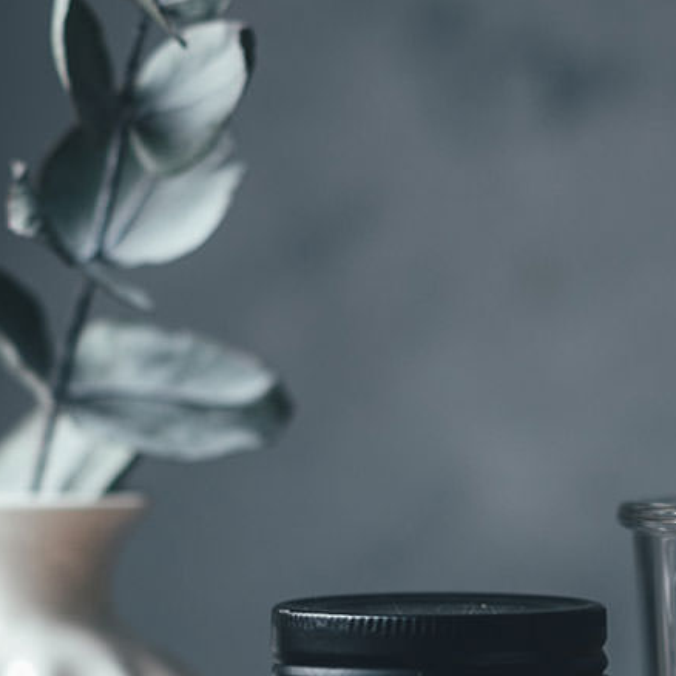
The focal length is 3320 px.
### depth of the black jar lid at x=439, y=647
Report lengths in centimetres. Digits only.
55.4

